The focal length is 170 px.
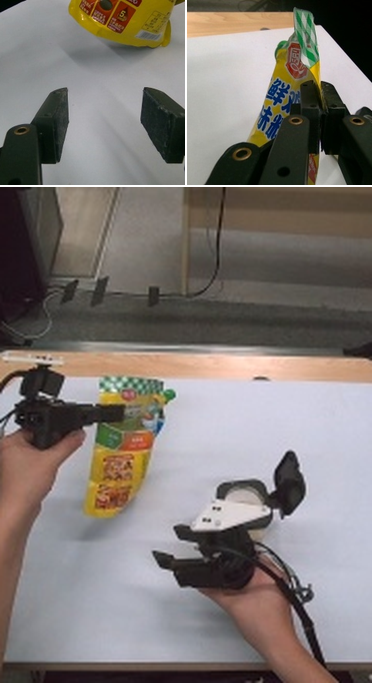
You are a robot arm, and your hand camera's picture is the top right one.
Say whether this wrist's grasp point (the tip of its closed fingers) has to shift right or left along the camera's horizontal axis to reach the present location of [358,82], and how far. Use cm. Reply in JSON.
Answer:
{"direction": "right", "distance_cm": 21.5}

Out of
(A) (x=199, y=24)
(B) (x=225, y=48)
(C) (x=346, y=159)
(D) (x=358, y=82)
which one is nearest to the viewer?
(C) (x=346, y=159)

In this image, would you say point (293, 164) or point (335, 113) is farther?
point (335, 113)

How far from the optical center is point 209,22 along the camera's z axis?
0.372 meters

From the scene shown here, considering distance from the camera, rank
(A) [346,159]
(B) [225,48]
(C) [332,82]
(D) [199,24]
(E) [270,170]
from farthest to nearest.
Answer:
(C) [332,82] → (D) [199,24] → (B) [225,48] → (A) [346,159] → (E) [270,170]

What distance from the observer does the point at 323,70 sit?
0.431 metres

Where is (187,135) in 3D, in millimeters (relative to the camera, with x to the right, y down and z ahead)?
(-112, 53, 218)

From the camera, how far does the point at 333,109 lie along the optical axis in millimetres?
78

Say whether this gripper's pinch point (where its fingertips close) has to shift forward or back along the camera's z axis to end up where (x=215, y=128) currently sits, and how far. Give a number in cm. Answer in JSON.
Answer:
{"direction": "forward", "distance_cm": 12.6}

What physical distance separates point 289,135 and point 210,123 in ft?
0.652

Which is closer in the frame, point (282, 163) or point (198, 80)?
point (282, 163)

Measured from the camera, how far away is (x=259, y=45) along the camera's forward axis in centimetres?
37.2

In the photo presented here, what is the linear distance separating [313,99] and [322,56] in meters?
0.408

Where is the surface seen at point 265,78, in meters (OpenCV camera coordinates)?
(-0.026, -0.026, 0.325)

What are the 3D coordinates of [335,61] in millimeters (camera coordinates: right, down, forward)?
(168, -93, 485)

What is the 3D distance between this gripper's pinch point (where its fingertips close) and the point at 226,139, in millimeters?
168

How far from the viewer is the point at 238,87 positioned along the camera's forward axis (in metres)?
0.288

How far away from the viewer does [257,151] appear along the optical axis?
0.062 meters

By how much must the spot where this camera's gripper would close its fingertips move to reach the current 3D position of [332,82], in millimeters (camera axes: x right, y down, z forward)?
(113, -27, 307)

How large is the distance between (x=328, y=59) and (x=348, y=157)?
1.429 feet

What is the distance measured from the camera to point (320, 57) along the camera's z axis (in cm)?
45.7

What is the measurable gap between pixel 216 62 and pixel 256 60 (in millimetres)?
76

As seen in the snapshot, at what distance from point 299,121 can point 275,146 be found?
19mm

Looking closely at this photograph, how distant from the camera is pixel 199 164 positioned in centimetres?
20.7

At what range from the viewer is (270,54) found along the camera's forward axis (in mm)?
371

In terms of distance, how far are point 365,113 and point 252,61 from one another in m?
0.230

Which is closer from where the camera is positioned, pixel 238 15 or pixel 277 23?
pixel 238 15
